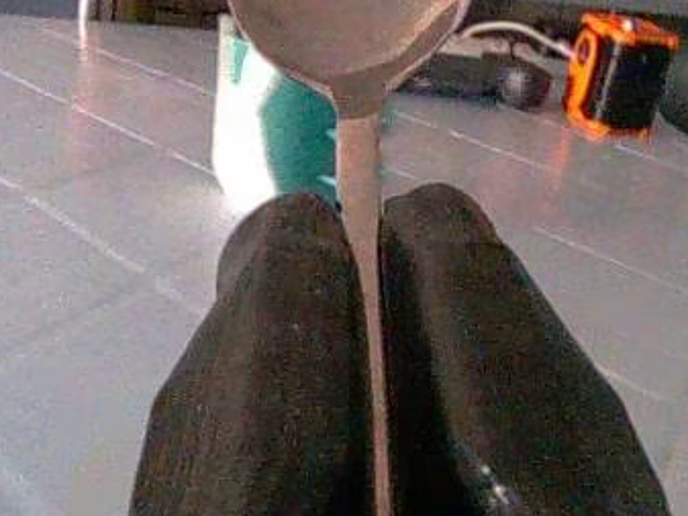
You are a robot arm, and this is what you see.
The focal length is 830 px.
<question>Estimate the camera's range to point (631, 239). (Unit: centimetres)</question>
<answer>That's 49.4 cm.</answer>
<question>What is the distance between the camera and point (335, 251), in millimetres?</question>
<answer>Looks like 80 mm.</answer>
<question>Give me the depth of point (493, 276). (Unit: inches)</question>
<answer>The camera is 3.0 in from point (493, 276).</answer>
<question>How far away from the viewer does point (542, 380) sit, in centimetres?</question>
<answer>It's roughly 6.7 cm from the lens.</answer>
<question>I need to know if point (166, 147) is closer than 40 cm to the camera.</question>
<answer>no</answer>
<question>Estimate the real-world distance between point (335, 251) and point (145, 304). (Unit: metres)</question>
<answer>0.285 m or so.</answer>
